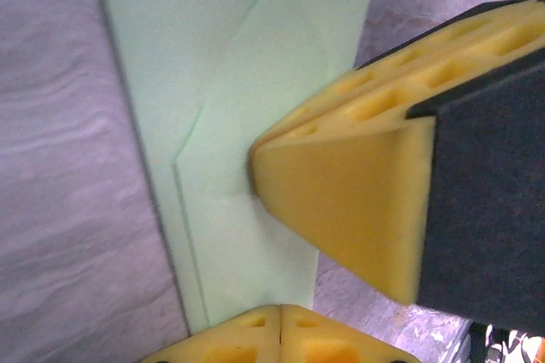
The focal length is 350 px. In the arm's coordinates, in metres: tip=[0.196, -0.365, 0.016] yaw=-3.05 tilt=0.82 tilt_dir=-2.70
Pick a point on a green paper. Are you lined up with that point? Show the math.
Green paper: pixel (221, 56)
Where the gripper would land if lowered vertically: (270, 321)
Error right in the image: about -0.015 m
Error up in the image: about 0.066 m
Image right, in the arm's axes = (cos(yaw), sin(yaw)) = (cos(-3.05), sin(-3.05)) = (-0.996, -0.091)
Image up, in the arm's axes = (-sin(yaw), cos(yaw)) = (0.091, -0.996)
Move = error right * image right + error up * image up = -0.015 * (-0.996, -0.091) + 0.066 * (0.091, -0.996) = (0.021, -0.064) m
Target = tip + move = (0.196, -0.365) + (0.021, -0.064) = (0.217, -0.429) m
Distance to move = sqrt(0.021^2 + (-0.064)^2) = 0.067 m
Lined up (within 0.02 m)? 0.067 >= 0.02, so no
